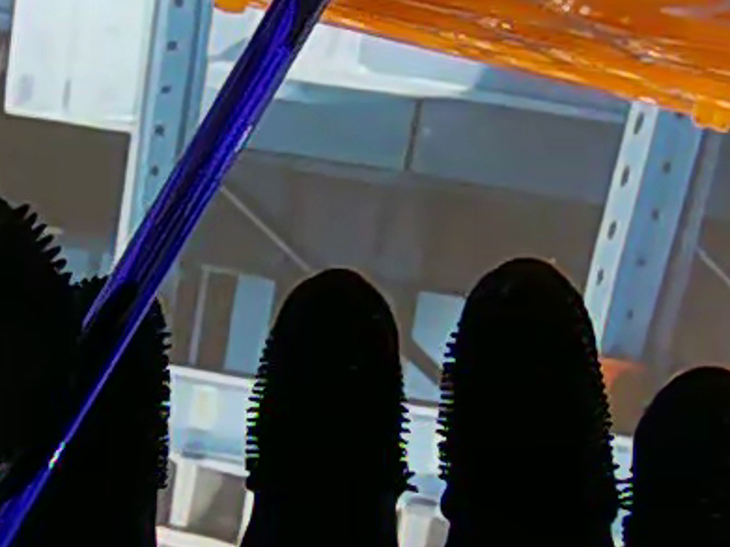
Prompt: Judge whether the surface at [546, 98] lies more than 1000 millimeters away from the camera. Format: JSON
Response: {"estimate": false}

Prompt: What's the as-the-crow-flies distance from the surface at [387, 105] to the surface at [193, 68] (millimetres)? Format: JSON
Response: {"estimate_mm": 91}

Prompt: Estimate the distance from the camera to the surface at [234, 185]. Give it in millimetres. Format: JSON
Response: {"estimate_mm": 473}

Prompt: So how far is the surface at [620, 154] from the surface at [234, 185] (millimetres)? Format: JSON
Response: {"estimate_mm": 181}

Prompt: Tell me the distance from the camera to the surface at [620, 154]. Give it in millimetres. Format: JSON
Response: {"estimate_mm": 493}

Prompt: Is the surface at [139, 47] less than 700 millimeters away from where the picture was taken? Format: JSON
Response: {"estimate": true}

Prompt: Along the viewing direction, how far away is the surface at [77, 23] (millimetres)? Format: JSON
Response: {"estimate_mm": 457}

Prompt: What distance separates the surface at [387, 105] from the camera (millimetres)? Format: JSON
Response: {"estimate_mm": 479}

